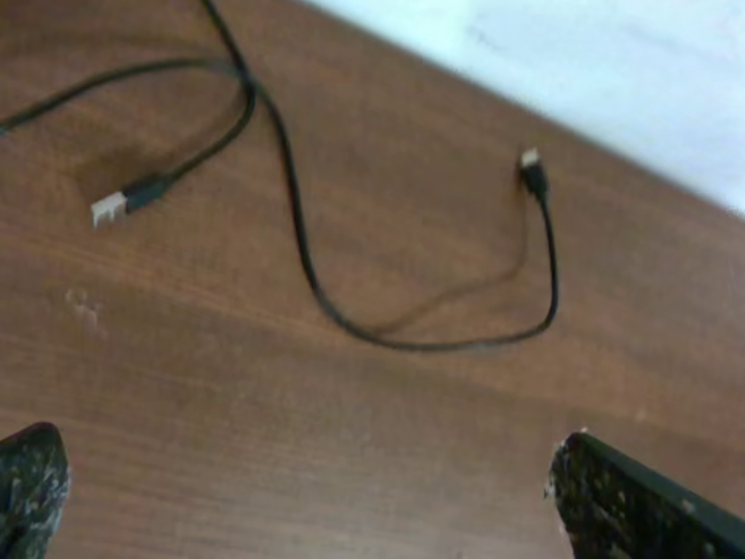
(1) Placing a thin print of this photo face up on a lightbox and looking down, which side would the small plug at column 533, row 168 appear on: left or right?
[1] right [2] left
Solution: [1]
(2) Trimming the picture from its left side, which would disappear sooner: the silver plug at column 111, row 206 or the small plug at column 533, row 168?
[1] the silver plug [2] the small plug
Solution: [1]
